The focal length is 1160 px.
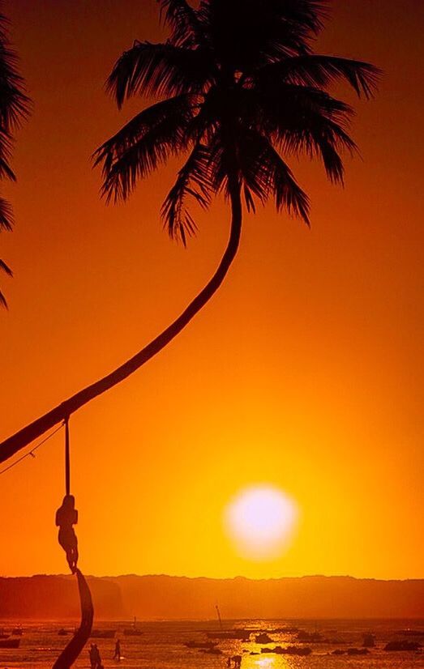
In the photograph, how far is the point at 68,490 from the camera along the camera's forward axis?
18.3m

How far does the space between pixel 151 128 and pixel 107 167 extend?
1140 millimetres

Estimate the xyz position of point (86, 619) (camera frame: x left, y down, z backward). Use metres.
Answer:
(1.91, 4.34, -17.66)

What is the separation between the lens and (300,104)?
69.7ft

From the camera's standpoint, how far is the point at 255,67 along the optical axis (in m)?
21.5

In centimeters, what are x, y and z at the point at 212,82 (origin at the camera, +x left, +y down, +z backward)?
(0, -462, -2120)

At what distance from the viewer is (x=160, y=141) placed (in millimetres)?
21203

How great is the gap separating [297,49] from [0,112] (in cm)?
586

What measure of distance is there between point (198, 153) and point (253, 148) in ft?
3.46

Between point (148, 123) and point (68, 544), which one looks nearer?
point (68, 544)

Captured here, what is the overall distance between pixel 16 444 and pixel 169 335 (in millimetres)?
3150

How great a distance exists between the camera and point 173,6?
21672 mm

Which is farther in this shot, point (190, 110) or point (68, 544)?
point (190, 110)

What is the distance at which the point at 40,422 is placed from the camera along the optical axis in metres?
18.4

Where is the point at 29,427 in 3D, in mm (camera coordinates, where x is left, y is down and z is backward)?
(2875, 1463, -18281)

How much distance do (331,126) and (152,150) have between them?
3.30m

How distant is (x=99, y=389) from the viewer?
18.7 metres

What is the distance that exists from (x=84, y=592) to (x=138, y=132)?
8.37 m

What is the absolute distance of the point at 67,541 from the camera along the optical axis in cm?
1809

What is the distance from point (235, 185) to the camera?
67.8 ft
